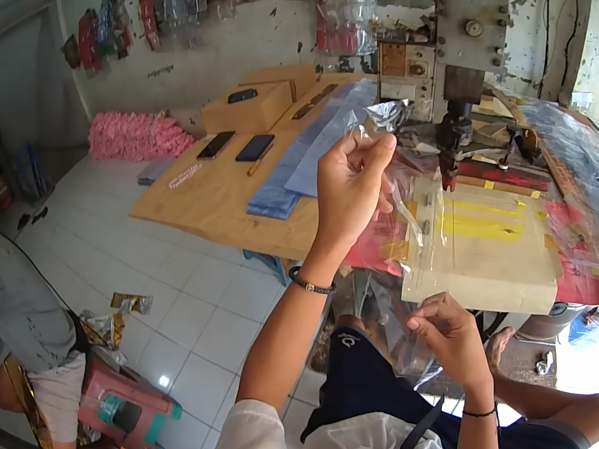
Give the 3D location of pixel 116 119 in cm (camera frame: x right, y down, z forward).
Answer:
(-219.6, -122.0, 284.9)

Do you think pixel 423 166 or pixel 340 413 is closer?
pixel 423 166

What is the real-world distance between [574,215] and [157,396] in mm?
1585

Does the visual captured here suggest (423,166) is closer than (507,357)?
Yes

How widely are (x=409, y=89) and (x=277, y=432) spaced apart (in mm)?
803

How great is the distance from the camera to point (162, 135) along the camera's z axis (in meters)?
2.700

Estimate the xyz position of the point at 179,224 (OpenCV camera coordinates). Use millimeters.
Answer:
(-294, -3, 685)

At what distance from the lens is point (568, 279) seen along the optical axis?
1.275 feet

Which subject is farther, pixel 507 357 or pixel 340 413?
pixel 507 357

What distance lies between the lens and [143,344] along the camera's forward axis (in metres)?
1.388

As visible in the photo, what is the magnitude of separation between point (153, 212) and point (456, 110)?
0.758 m

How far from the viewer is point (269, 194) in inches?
26.89

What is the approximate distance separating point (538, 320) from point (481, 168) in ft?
2.556

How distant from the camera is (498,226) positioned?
1.698 ft

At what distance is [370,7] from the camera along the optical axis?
1.365 meters

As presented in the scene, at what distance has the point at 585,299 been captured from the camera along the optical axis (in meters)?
0.349

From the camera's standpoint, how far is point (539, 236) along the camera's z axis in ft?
1.563

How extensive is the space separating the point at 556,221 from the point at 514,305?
0.875 feet

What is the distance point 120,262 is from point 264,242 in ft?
5.520

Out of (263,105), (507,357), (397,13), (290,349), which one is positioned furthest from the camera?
(397,13)

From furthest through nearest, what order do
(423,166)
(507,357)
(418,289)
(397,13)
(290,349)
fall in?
(397,13) > (507,357) > (418,289) > (290,349) > (423,166)

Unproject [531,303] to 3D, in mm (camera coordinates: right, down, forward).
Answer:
(414, 142, 400)

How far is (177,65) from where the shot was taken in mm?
2221
